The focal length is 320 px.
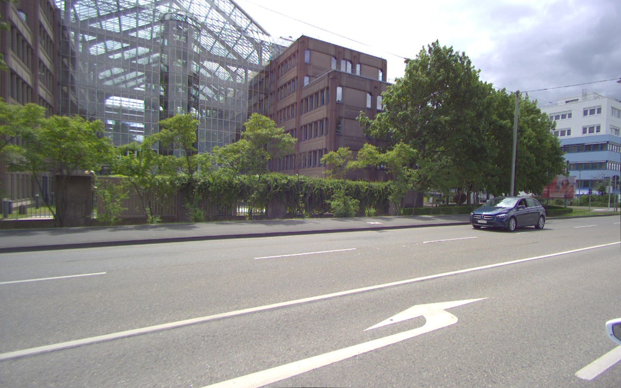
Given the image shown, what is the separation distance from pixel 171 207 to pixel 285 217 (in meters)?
5.80

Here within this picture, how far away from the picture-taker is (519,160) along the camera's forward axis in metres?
26.6

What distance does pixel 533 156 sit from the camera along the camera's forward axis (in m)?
32.6

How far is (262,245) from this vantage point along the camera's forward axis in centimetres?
887

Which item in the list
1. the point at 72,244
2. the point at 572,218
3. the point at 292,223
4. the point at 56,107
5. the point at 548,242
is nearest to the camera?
the point at 72,244

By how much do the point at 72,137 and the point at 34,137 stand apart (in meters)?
2.66

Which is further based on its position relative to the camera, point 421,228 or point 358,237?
point 421,228

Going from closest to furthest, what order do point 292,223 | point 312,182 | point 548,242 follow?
point 548,242 → point 292,223 → point 312,182

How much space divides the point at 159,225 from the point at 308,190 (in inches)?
295

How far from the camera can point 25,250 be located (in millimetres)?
7712

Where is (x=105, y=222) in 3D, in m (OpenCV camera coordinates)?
(-8.11, 0.98, 12.46)

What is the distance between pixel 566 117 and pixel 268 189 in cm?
8020

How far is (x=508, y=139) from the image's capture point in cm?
2692

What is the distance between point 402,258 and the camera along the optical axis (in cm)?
741

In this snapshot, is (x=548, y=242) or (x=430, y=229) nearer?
(x=548, y=242)

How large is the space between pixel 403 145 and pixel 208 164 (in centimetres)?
1149

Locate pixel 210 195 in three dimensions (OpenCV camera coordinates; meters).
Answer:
(-5.09, -0.03, 15.88)

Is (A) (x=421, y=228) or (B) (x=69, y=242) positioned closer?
(B) (x=69, y=242)

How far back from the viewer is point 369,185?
70.7ft

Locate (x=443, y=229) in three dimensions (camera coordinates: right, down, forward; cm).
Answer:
(577, 138, 1403)

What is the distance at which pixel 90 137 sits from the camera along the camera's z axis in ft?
37.6

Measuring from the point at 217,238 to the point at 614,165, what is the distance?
290 feet

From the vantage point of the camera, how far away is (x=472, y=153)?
2304cm
